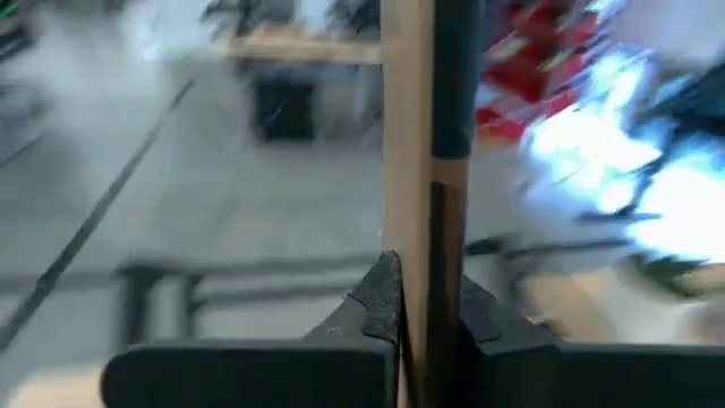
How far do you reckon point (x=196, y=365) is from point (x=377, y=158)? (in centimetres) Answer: Roughly 269.4 cm.
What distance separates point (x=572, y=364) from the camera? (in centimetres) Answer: Its depth is about 3.4 cm.
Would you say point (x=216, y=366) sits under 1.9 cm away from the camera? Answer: no
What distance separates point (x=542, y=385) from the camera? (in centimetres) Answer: The camera is 3.5 cm from point (x=542, y=385).
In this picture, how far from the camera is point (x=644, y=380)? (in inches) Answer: The camera is 1.3 in from point (x=644, y=380).
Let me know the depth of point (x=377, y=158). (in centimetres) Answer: Around 270.1 cm.
